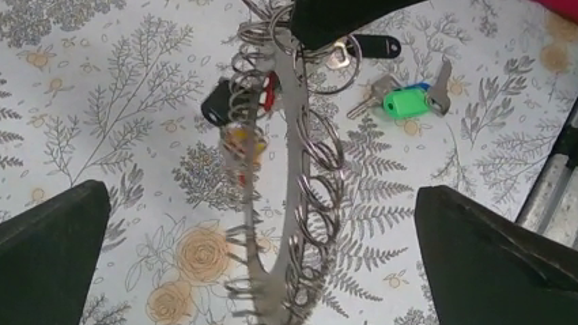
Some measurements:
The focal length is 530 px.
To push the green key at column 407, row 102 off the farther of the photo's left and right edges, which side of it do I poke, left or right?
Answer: right
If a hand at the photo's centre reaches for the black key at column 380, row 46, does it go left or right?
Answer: right
